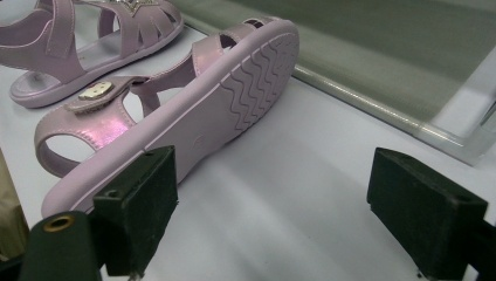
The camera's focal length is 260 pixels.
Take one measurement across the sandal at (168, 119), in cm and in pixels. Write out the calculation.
Real size ≈ 16.5 cm
Endpoints: (47, 170), (294, 67)
Size in the image = √((294 - 47)² + (170 - 67)²) = 268 px
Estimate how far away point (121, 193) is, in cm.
6.4
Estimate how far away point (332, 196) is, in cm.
14.7
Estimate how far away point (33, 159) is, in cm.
19.4
